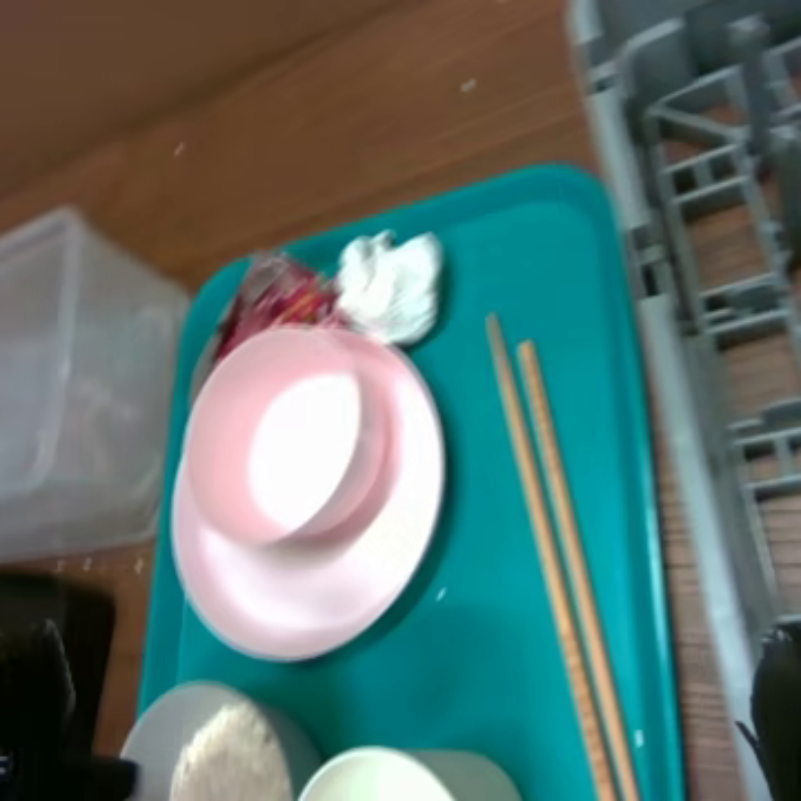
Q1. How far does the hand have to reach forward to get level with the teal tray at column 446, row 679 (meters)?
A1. Close to 0.189 meters.

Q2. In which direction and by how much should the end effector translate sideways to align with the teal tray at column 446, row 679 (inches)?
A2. Best guess: 0.7 inches right.

